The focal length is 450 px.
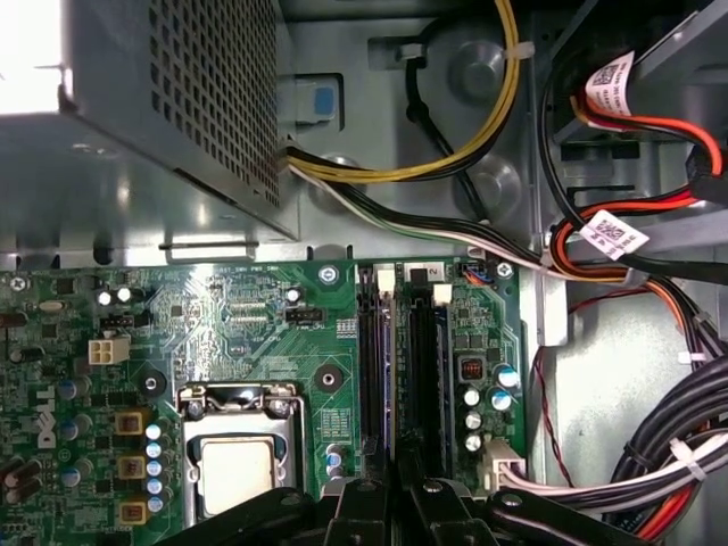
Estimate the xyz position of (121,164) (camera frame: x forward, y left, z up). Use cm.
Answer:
(6.8, 3.7, 1.8)

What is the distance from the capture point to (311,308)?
18.8 cm

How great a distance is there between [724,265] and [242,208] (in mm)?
130

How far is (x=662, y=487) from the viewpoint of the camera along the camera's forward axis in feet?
0.429

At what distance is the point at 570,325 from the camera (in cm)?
20.0

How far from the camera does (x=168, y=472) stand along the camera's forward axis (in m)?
0.184

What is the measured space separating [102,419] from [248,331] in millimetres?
73

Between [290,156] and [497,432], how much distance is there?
13.6 cm

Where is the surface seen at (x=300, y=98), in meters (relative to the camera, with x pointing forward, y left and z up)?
(0.200, 0.027, 0.081)

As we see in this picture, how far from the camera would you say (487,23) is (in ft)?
0.645

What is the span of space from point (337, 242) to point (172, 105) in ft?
0.414

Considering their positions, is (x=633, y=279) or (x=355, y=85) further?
(x=355, y=85)

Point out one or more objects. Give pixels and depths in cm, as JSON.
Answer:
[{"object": "processor socket", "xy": [239, 470], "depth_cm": 18.2}]

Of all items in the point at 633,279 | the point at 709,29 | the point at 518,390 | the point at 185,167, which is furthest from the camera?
the point at 518,390

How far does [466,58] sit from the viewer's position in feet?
0.649

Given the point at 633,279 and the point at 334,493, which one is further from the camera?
the point at 633,279

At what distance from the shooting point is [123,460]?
0.182m

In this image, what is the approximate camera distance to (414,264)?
7.40 inches
